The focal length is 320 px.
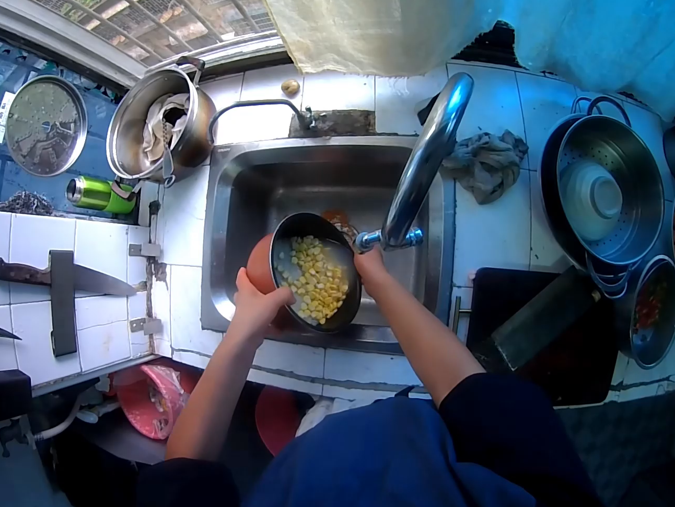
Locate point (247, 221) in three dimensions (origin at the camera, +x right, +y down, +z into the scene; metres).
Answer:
(-0.215, -0.078, 0.748)

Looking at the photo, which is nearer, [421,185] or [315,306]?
[421,185]

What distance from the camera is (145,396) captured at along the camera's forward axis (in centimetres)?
75.9

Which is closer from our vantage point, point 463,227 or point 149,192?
point 463,227

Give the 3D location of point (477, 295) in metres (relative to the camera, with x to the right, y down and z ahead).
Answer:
(0.250, 0.071, 0.533)

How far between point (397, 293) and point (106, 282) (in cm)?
58.7

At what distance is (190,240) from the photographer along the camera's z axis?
0.664 meters

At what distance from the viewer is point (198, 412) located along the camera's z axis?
12.83 inches

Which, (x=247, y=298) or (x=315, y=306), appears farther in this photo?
(x=315, y=306)

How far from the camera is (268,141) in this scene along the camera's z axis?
62.6cm

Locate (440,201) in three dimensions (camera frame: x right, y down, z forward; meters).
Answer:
(0.185, -0.094, 0.555)

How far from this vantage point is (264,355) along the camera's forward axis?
0.625m

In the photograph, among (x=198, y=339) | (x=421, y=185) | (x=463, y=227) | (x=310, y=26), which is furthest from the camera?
(x=198, y=339)

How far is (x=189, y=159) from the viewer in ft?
1.931

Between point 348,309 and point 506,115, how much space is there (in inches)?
19.41

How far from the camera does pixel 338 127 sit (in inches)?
23.33

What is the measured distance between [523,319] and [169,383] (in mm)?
806

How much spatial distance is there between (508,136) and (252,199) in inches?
22.54

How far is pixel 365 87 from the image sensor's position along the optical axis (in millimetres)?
593

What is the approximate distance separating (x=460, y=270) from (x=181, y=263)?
1.926 ft

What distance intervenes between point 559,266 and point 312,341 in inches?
19.58

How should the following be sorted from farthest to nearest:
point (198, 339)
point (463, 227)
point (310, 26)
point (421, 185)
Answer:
1. point (198, 339)
2. point (463, 227)
3. point (310, 26)
4. point (421, 185)

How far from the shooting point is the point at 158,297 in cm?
68.5
